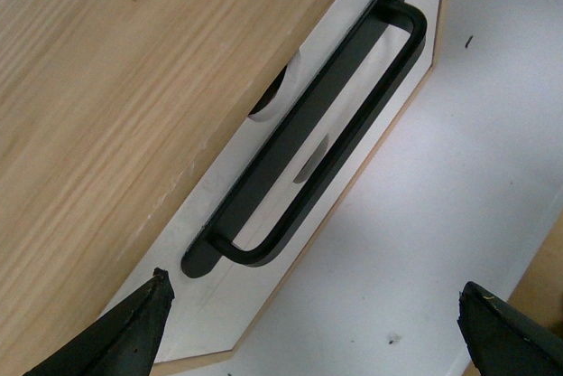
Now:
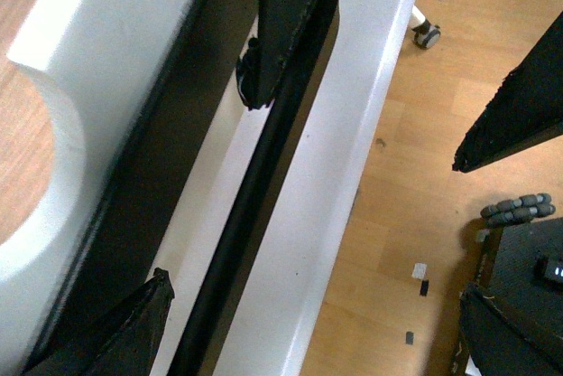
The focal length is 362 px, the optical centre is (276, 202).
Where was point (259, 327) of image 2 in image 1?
[429, 327]
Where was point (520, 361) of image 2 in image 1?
on the gripper
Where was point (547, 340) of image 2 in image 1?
on the gripper
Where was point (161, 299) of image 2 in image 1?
on the gripper
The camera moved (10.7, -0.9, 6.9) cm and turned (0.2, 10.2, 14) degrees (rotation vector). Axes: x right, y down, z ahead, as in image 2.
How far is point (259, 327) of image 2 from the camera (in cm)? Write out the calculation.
In image 1: (429, 327)
Lens distortion: small
With the camera's turn undone = (429, 327) rotated by (-0.2, -10.2, -14) degrees = (382, 290)
Shift in x = 382 − 259 = 123 px
Pixels from centre = 382 − 276 = 106 px
Depth = (focal length × move right − pixels from centre × move ahead) / shift = (362 × 10.7 − 106 × 6.9) / 123 = (3873.4 − 731.4) / 123 = 3142 / 123 = 25.5 cm
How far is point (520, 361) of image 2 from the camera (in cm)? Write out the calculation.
In image 1: it moves with the camera, so can't triangulate
Estimated depth ≈ 7.7 cm
